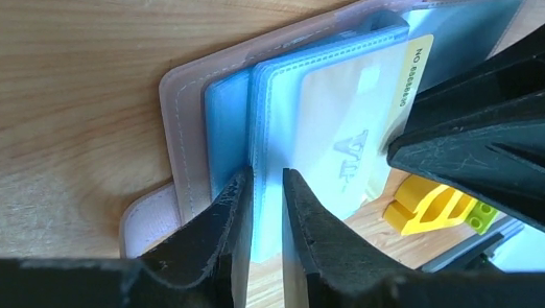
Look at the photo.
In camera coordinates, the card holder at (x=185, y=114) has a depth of 4.7 in.
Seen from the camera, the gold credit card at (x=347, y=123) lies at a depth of 6.1 in.
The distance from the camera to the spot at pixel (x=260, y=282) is 9.0 in.
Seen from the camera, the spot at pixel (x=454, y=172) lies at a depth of 7.0 in.
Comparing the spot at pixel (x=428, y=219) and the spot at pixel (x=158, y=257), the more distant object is the spot at pixel (x=428, y=219).
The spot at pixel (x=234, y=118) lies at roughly 5.0 in from the camera.
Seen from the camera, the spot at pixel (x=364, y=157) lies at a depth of 6.9 in.
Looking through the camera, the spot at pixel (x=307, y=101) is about 5.3 in away.
